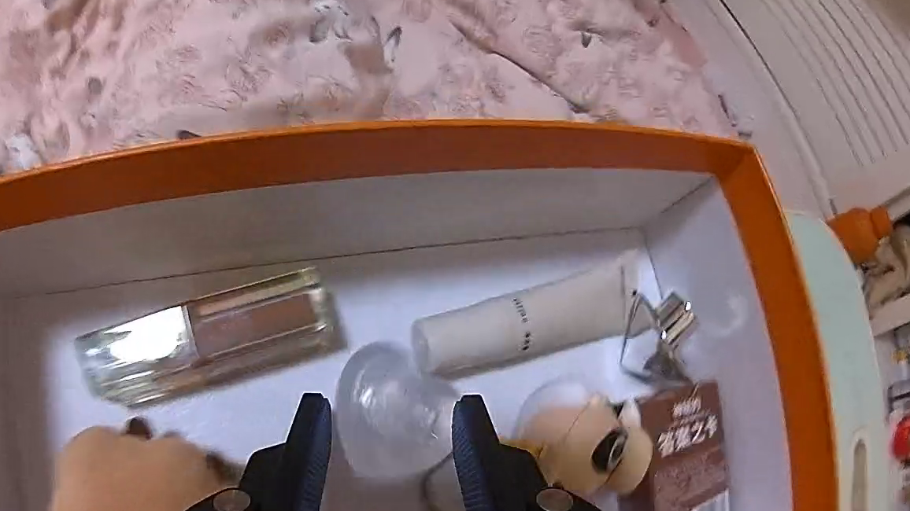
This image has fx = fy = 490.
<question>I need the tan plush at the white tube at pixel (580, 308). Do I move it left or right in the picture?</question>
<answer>right</answer>
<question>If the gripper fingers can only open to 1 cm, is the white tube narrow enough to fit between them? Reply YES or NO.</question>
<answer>NO</answer>
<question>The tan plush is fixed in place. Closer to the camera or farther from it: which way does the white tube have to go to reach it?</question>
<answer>closer</answer>
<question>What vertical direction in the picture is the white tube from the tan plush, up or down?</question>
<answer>up</answer>
